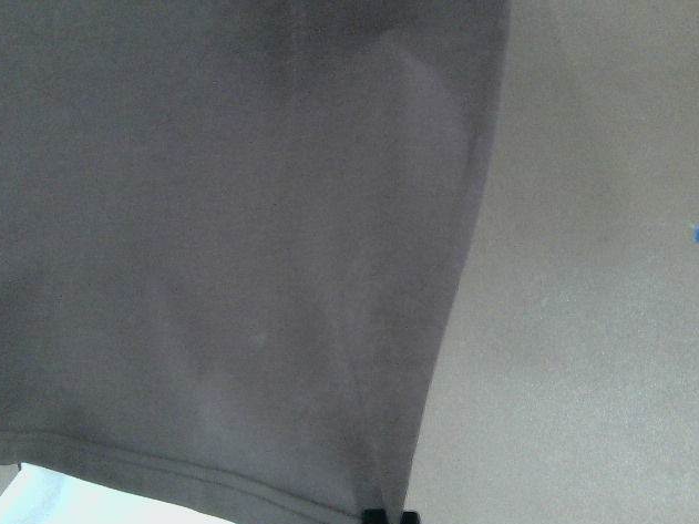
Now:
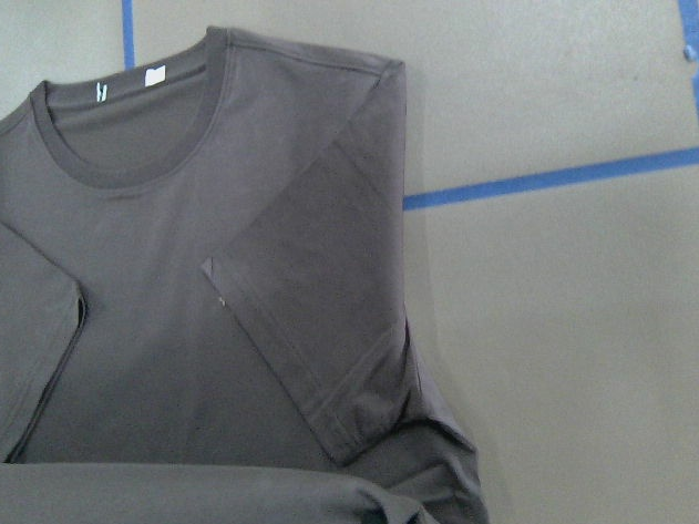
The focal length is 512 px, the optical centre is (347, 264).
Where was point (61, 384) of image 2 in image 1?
out of view
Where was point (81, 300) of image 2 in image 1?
out of view
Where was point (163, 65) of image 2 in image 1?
out of view
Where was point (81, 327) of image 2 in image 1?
out of view
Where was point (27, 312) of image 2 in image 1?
out of view
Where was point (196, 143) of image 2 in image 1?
out of view
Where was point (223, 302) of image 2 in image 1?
out of view
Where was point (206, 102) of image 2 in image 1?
out of view
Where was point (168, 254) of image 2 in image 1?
out of view
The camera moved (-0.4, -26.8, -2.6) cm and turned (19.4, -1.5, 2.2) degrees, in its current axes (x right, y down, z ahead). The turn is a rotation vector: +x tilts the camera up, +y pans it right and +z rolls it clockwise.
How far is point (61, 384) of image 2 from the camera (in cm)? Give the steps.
Same point in image 1: out of view, so can't triangulate
Estimated depth ≈ 41.5 cm
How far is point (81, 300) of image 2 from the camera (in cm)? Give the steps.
Same point in image 1: out of view, so can't triangulate
Estimated depth ≈ 41.5 cm
